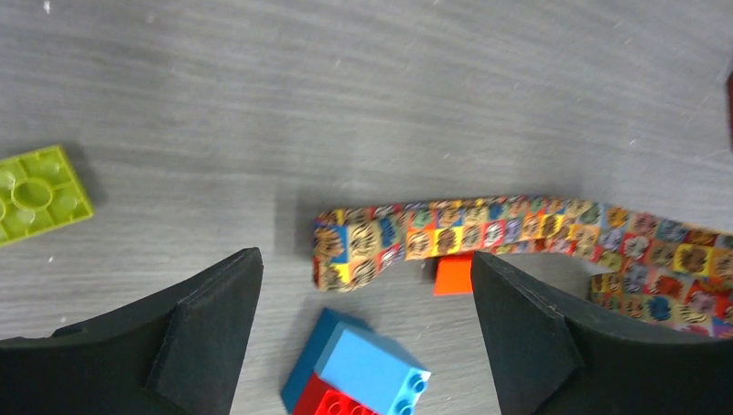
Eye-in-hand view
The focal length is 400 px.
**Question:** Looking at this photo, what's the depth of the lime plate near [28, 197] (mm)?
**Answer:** 161 mm, roughly.

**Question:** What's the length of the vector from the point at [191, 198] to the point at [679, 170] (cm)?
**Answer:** 48.0 cm or so.

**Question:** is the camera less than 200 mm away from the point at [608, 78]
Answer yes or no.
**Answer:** No.

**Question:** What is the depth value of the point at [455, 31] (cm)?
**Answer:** Around 25.3 cm.

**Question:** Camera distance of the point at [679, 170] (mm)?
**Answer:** That's 419 mm.

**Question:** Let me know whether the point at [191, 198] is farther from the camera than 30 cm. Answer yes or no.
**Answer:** No.

